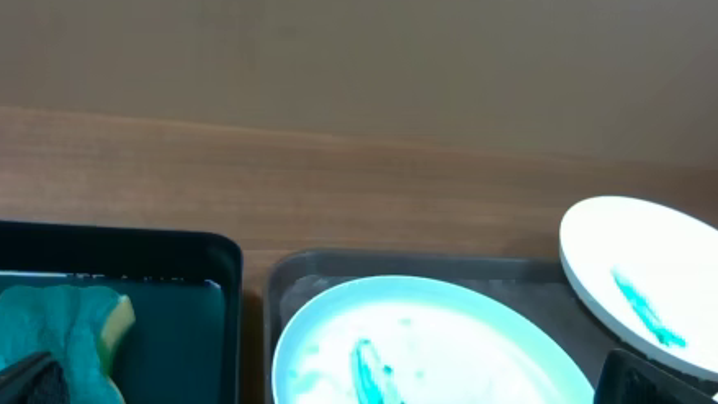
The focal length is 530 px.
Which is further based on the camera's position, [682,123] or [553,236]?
[682,123]

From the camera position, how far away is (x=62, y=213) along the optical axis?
40.8cm

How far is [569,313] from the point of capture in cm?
40.9

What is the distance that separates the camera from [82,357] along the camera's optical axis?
25.6 cm

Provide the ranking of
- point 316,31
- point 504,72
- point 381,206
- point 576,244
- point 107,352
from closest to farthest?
point 107,352 < point 576,244 < point 381,206 < point 316,31 < point 504,72

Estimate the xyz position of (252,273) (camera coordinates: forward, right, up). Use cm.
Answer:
(38.7, -7.8, -5.3)

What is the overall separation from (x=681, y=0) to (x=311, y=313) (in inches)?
22.43

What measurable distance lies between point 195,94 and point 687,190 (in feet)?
1.975

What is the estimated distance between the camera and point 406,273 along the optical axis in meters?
0.410

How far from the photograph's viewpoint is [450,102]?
2.072ft

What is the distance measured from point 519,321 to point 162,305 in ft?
0.765

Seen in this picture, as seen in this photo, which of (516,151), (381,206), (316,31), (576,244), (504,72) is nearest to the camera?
(576,244)

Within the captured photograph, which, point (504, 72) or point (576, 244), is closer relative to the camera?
point (576, 244)

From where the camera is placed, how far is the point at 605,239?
46.4 cm

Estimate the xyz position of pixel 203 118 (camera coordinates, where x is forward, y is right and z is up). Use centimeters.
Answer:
(58.8, -17.5, 9.4)

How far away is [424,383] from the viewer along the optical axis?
1.053 feet

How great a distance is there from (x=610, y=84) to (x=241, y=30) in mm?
445

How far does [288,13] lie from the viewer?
0.544 m

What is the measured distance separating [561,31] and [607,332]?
361 mm

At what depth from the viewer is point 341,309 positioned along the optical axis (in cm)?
35.1

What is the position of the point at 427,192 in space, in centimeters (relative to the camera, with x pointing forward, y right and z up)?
(54.4, 6.9, 1.0)

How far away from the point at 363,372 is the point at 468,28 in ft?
1.357
